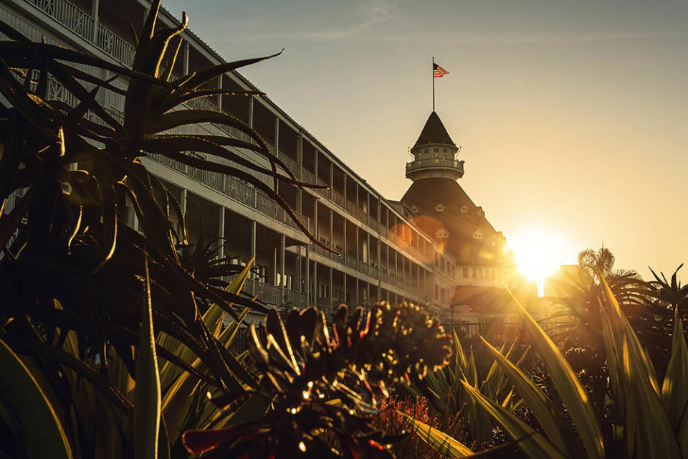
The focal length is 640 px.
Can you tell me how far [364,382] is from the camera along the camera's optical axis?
755 mm

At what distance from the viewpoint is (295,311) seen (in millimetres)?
778

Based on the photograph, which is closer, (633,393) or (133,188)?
(133,188)

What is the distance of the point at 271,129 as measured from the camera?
33250 mm

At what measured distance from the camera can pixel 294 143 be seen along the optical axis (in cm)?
3622

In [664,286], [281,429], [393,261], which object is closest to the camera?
[281,429]

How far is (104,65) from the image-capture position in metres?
1.68

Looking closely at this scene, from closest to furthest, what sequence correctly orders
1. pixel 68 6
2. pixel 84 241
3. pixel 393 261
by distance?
1. pixel 84 241
2. pixel 68 6
3. pixel 393 261

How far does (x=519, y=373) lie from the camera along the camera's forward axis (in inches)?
108

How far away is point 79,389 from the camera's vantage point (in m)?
2.36

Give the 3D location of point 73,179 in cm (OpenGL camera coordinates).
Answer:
(-75, 14, -177)

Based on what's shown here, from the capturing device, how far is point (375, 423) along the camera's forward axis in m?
3.92

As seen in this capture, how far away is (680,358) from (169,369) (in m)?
2.38

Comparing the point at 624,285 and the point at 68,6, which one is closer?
the point at 624,285

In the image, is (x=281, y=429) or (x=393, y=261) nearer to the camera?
(x=281, y=429)

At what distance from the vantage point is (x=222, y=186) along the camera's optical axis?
23250 millimetres

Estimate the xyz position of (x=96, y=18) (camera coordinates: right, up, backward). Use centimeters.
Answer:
(-653, 557, -1680)

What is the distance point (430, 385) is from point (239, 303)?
7.68m

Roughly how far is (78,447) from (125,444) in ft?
0.99

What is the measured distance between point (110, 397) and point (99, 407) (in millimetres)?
669

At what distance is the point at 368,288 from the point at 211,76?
4235 centimetres

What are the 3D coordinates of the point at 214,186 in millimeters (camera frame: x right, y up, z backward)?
(-4627, 1551, -22781)

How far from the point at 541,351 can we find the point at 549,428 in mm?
352
